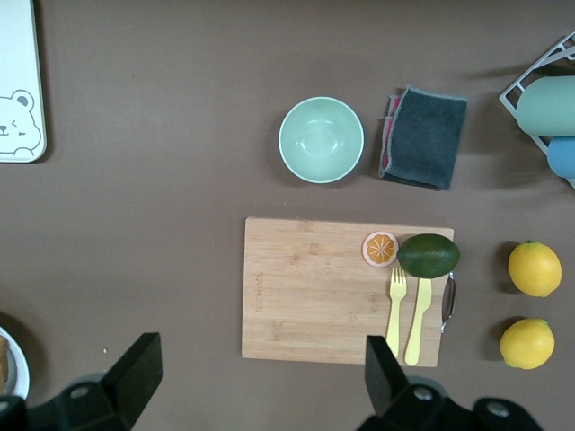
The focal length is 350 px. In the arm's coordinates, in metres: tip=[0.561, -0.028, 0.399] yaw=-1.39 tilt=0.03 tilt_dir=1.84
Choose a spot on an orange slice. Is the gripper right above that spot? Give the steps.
Orange slice: pixel (380, 246)
Going straight down, the gripper lands at: (286, 225)
Error right in the picture ≈ 0.148 m
Error up in the picture ≈ -0.035 m
Picture right, in the arm's axes = (cos(yaw), sin(yaw)) = (cos(-1.39), sin(-1.39)) = (0.180, -0.984)
Picture up, in the arm's axes = (-sin(yaw), cos(yaw)) = (0.984, 0.180)
Move = error right × picture right + error up × picture up = 0.148 × (0.180, -0.984) + (-0.035) × (0.984, 0.180) = (-0.008, -0.152) m
New position = tip + move = (0.561, -0.028) + (-0.008, -0.152) = (0.553, -0.180) m
Distance to move = √((-0.008)² + (-0.152)²) = 0.152 m
Lined up (within 0.02 m)? 0.152 ≥ 0.02, so no
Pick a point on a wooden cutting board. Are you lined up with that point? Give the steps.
Wooden cutting board: pixel (314, 298)
Going straight down, the gripper lands at: (286, 225)
Error right in the picture ≈ 0.044 m
Error up in the picture ≈ -0.122 m
Picture right, in the arm's axes = (cos(yaw), sin(yaw)) = (cos(-1.39), sin(-1.39)) = (0.180, -0.984)
Picture up, in the arm's axes = (-sin(yaw), cos(yaw)) = (0.984, 0.180)
Move = error right × picture right + error up × picture up = 0.044 × (0.180, -0.984) + (-0.122) × (0.984, 0.180) = (-0.112, -0.065) m
New position = tip + move = (0.561, -0.028) + (-0.112, -0.065) = (0.449, -0.093) m
Distance to move = √((-0.112)² + (-0.065)²) = 0.129 m
Lined up (within 0.02 m)? 0.129 ≥ 0.02, so no
